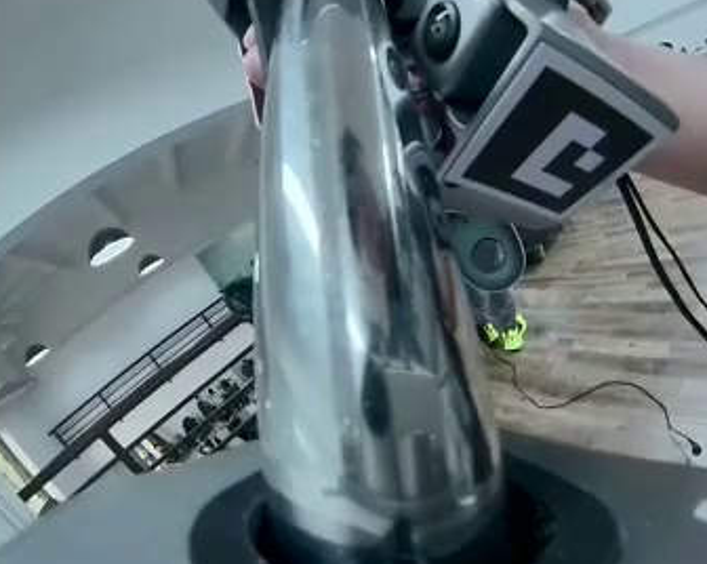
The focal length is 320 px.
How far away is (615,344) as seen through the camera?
3.933ft

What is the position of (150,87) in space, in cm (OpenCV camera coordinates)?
(-128.1, -117.6, 161.2)

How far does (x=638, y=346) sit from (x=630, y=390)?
0.265 metres

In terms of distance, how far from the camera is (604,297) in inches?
58.87

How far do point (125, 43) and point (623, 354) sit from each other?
328.8 cm

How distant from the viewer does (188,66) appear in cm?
171.6

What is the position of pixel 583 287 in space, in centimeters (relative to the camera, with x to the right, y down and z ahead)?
(145.3, 4.6, 170.8)

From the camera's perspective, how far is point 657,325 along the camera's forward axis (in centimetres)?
108.8

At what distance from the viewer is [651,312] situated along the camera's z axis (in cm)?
117.2

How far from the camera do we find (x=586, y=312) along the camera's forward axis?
4.977 feet

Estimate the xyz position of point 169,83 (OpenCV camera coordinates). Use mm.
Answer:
(-1184, -1225, 1663)

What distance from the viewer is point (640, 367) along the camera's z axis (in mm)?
1004

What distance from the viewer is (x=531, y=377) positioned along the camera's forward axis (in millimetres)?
1399

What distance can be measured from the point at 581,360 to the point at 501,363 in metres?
0.452

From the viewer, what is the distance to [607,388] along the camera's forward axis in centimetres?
104.9

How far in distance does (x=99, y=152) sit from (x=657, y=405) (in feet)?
9.476

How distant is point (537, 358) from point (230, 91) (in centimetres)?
247.1
